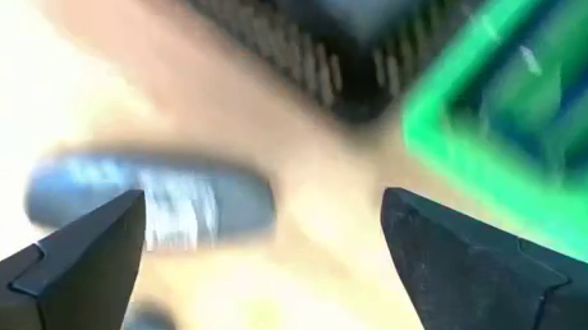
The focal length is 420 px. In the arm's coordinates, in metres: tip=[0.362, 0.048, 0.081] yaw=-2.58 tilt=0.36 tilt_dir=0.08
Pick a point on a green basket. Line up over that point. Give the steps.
Green basket: pixel (582, 218)
Going straight down, the gripper lands at: (320, 147)
Offset right in the picture ≈ 0.103 m
Offset up in the picture ≈ -0.021 m
Picture right, in the arm's axes = (cos(yaw), sin(yaw)) = (cos(-2.58), sin(-2.58)) = (-0.846, -0.533)
Picture up, in the arm's axes = (-sin(yaw), cos(yaw)) = (0.533, -0.846)
Move = offset right · picture right + offset up · picture up = 0.103 · (-0.846, -0.533) + (-0.021) · (0.533, -0.846) = (-0.098, -0.037) m
Goal = tip + move = (0.362, 0.048) + (-0.098, -0.037) = (0.264, 0.011) m
Distance to move = √((-0.098)² + (-0.037)²) = 0.105 m
Already lined up (within 0.02 m)? 0.105 ≥ 0.02, so no
